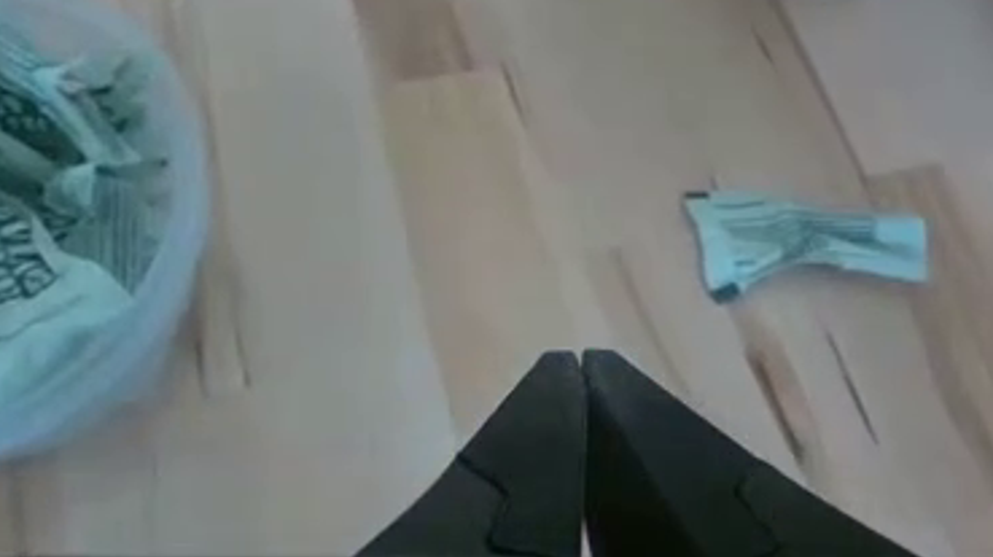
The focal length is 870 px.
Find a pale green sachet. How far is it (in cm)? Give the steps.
Pixel: (765, 232)
Edge pixels: (699, 248), (924, 225)
Size in pixels = sqrt((924 - 699)**2 + (248 - 225)**2) = 226 px
True size ~ 5.8 cm
Depth = focal length * true size / size in pixels = 870 * 5.8 / 226 = 22.3 cm
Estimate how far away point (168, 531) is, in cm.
19.1
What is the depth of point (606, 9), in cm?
26.5
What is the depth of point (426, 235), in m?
0.227
